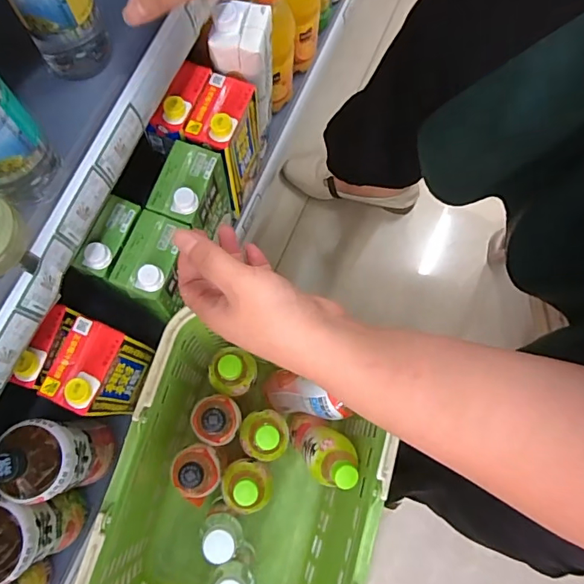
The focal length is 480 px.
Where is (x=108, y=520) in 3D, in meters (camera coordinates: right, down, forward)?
(-0.199, 0.248, 0.500)

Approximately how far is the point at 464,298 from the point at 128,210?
601 millimetres

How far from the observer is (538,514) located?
0.27m

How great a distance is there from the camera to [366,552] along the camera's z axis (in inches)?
20.63

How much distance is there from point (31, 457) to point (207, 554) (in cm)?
22.7

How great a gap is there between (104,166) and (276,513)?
58.5 cm

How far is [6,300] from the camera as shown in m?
0.34

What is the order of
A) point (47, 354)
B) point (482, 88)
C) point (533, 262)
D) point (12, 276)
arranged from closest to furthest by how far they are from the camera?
1. point (12, 276)
2. point (482, 88)
3. point (47, 354)
4. point (533, 262)

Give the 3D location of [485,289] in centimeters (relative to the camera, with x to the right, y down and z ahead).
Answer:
(33.8, -0.3, 86.2)

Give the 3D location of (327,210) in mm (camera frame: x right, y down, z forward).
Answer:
(64, -148, 885)

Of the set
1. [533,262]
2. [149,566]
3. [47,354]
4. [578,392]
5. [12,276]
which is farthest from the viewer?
[149,566]

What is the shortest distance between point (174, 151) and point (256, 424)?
35.2 cm

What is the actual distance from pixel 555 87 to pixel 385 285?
498 millimetres

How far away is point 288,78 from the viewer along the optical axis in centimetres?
73.0

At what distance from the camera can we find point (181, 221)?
52.6cm

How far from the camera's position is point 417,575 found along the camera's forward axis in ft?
2.42

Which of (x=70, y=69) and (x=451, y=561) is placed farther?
(x=451, y=561)

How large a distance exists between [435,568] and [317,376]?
61.9 cm

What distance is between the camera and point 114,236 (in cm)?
52.0

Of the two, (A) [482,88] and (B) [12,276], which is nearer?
(B) [12,276]

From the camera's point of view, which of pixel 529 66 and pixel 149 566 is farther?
pixel 149 566

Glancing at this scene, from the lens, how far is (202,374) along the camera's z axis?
74.5 centimetres

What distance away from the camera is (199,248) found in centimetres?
30.2
